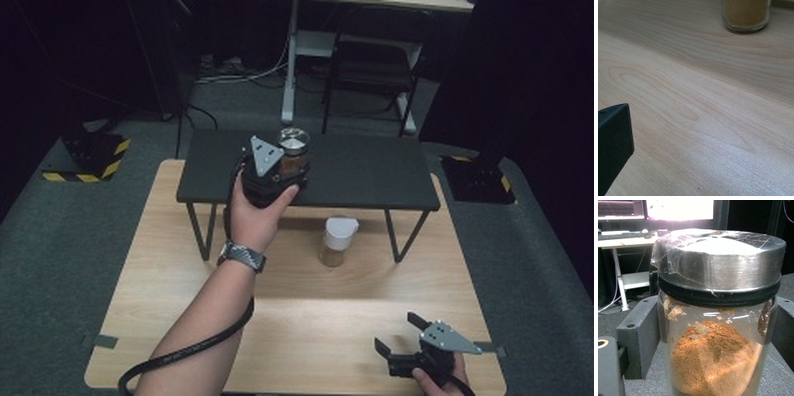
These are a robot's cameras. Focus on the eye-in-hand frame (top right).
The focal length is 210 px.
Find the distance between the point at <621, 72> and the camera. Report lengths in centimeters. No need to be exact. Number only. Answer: 19
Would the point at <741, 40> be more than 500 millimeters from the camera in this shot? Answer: No
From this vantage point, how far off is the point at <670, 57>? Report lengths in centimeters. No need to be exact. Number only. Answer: 20
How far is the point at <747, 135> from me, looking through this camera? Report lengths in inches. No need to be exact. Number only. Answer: 5
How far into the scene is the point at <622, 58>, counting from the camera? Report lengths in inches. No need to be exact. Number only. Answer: 8
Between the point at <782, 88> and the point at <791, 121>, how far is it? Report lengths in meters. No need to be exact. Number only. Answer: 0.03
